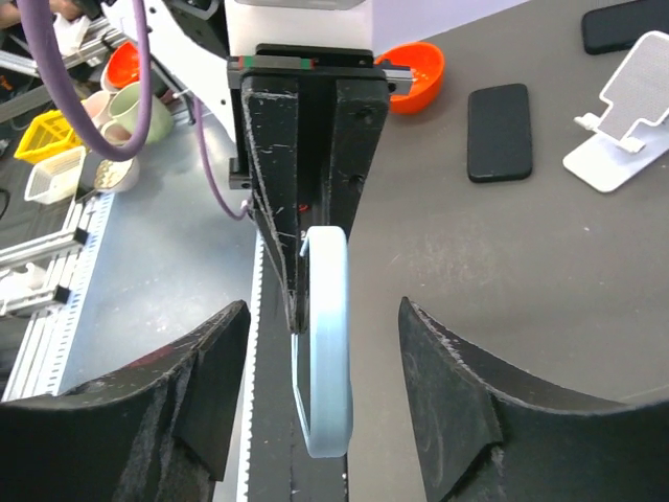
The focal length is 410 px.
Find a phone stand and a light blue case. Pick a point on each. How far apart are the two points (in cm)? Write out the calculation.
Phone stand: at (630, 138), depth ≈ 40.3 cm
Light blue case: at (328, 434), depth ≈ 11.9 cm
Difference in the image plane ≈ 34.1 cm
Depth difference = 40.3 - 11.9 = 28.4 cm
Straight-line distance = √(difference in the image plane² + depth difference²) = √(34.1² + 28.4²) = 44.4 cm
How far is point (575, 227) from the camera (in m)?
0.44
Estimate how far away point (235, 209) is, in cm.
66.0
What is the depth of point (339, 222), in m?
0.20
